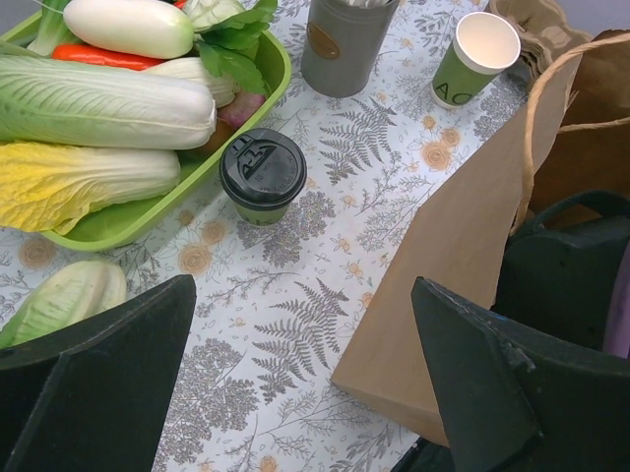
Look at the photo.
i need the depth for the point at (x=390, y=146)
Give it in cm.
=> About 55.4 centimetres.
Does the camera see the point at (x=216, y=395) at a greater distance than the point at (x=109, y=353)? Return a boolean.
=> True
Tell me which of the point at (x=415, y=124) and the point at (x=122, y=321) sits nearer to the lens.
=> The point at (x=122, y=321).
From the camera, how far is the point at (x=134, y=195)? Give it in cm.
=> About 43.3 centimetres.
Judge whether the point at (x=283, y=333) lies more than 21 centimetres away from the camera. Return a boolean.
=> True
